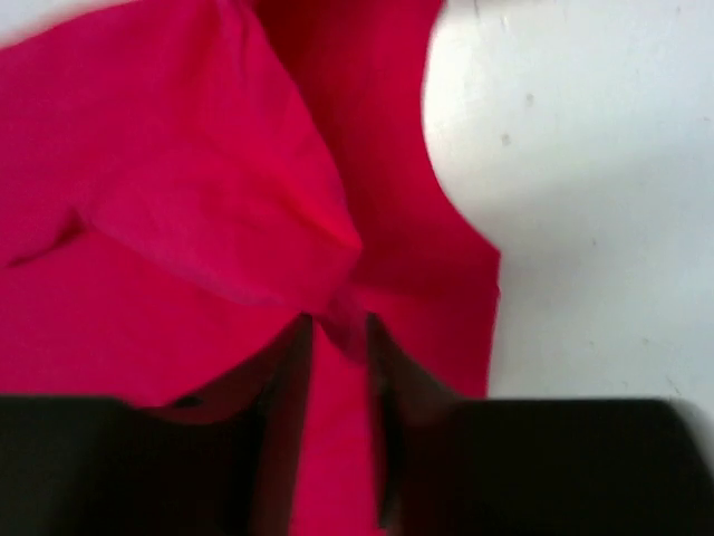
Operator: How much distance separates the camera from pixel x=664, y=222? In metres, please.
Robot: roughly 0.228 m
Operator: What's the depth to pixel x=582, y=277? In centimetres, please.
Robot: roughly 24.2 cm
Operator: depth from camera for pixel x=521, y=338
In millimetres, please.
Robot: roughly 257 mm
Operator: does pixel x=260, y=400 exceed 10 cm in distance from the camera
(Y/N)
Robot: N
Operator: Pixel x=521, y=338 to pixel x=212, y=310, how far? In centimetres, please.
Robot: roughly 19.2 cm
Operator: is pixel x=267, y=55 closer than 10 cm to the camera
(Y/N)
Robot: N
